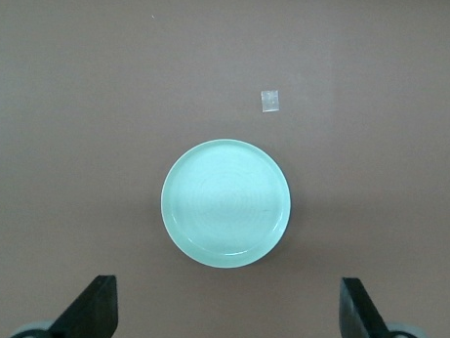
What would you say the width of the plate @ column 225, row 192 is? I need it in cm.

18.6 centimeters.

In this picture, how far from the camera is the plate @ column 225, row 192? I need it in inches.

21.8 inches.

